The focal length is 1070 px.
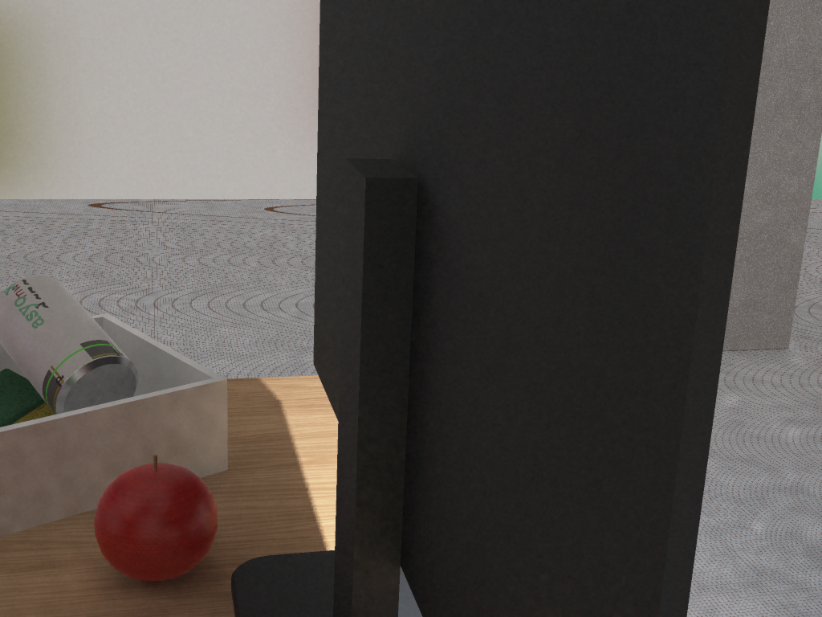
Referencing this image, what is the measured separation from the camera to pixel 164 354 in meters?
0.86

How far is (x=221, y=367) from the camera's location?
2.98 meters

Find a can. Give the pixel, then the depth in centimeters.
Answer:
(62,346), 78.2 centimeters

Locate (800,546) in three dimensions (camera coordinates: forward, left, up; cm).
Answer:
(214.5, -77.9, -47.6)

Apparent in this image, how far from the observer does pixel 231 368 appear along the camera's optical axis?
297.7 centimetres

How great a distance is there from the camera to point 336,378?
29.54 inches

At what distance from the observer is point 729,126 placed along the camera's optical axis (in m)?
0.24

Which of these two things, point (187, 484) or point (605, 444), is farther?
point (187, 484)

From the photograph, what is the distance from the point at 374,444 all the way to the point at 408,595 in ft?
0.53

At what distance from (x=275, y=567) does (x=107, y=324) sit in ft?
1.15

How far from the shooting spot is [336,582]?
1.993ft

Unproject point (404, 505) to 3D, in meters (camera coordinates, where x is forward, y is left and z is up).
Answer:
(0.553, 0.003, -0.102)

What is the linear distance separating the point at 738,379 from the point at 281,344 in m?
1.33

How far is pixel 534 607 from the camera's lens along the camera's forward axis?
36.5 cm

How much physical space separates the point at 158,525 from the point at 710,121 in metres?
0.49

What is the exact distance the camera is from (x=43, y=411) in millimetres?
826

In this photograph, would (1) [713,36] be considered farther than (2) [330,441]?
No

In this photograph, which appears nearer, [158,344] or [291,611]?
[291,611]
